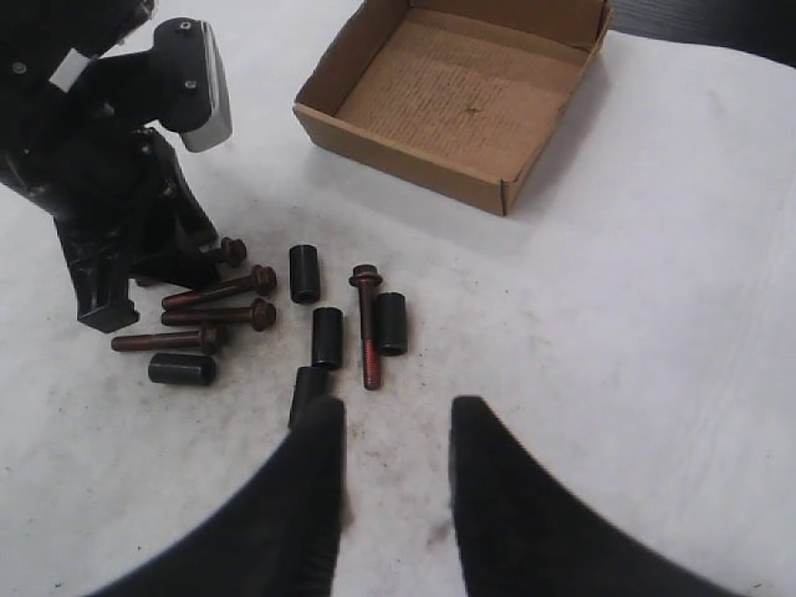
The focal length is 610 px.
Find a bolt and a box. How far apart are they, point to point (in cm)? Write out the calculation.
Bolt: at (366, 279), depth ~ 36.5 cm
Box: at (443, 93), depth ~ 43.1 cm
Gap in the image plane ~ 14.0 cm
Depth gap = 43.1 - 36.5 = 6.6 cm
Total distance = sqrt(gap in the image plane**2 + depth gap**2) = sqrt(14.0**2 + 6.6**2) = 15.5 cm
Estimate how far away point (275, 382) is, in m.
0.360
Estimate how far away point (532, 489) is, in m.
0.082
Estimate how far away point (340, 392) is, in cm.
35.1
